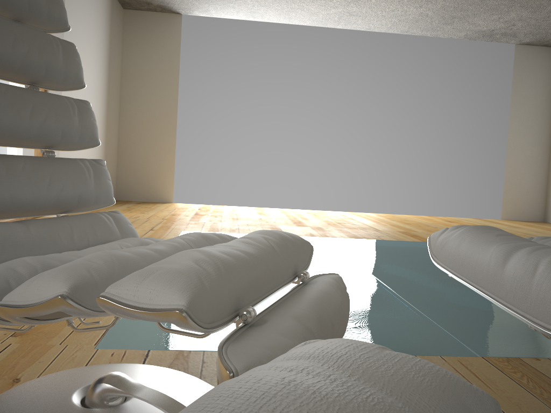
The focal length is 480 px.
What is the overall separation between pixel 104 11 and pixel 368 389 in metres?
5.77

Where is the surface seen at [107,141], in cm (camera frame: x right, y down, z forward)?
(-199, -60, 564)

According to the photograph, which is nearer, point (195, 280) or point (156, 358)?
point (195, 280)

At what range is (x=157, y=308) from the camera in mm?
550

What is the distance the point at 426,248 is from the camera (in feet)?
11.6

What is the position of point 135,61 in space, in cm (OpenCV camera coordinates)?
(-180, -168, 614)

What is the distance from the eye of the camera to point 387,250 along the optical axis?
332 centimetres

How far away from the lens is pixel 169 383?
1.00 metres

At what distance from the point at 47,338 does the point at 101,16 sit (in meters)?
4.59

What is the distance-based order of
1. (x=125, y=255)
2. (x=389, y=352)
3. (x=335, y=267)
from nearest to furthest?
(x=389, y=352)
(x=125, y=255)
(x=335, y=267)

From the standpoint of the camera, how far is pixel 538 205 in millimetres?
6765

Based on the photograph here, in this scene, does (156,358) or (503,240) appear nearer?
(503,240)

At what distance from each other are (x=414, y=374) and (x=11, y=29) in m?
1.11

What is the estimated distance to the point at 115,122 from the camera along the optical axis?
5983mm

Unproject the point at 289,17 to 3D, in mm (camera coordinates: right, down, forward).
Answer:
(180, -2211, 6031)

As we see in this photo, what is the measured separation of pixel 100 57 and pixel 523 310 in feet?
17.5

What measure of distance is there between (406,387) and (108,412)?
81cm

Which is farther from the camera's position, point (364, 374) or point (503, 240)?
point (503, 240)

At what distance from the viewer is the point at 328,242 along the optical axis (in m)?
3.57

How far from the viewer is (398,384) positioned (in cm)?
20

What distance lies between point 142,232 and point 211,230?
548 mm

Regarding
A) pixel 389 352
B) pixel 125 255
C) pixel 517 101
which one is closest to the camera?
pixel 389 352

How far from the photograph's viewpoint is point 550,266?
576 mm
